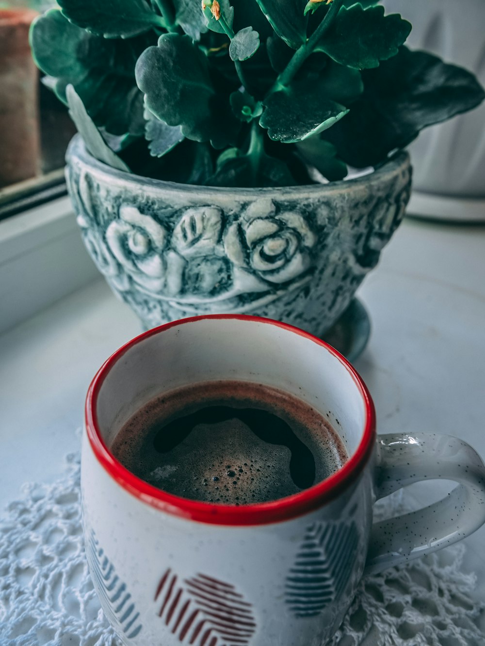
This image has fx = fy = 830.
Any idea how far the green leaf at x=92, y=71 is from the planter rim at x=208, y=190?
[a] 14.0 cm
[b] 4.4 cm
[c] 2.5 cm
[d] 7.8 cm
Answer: [d] 7.8 cm
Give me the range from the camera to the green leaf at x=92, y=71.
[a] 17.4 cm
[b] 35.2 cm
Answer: [b] 35.2 cm
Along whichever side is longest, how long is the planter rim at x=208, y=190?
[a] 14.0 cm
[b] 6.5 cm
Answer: [a] 14.0 cm
